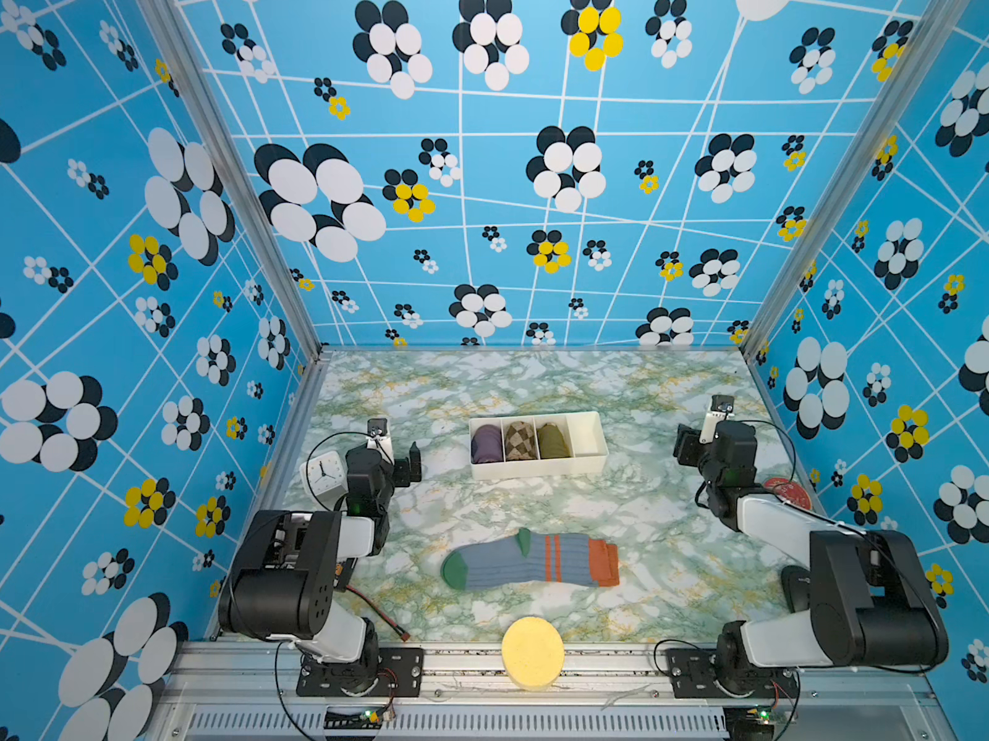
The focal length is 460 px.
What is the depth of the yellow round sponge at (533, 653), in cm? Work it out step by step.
Actual size: about 10.2 cm
Edges: (502, 653), (564, 653)
Size in pixels = 564 - 502 = 62 px
Distance from the camera = focal length * actual size / size in pixels = 460 * 10.2 / 62 = 75.7 cm
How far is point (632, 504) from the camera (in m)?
0.947
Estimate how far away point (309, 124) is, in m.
0.841
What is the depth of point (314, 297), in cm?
113.5
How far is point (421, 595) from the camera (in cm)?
83.1
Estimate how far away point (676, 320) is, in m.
1.202
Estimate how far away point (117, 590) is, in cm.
64.9
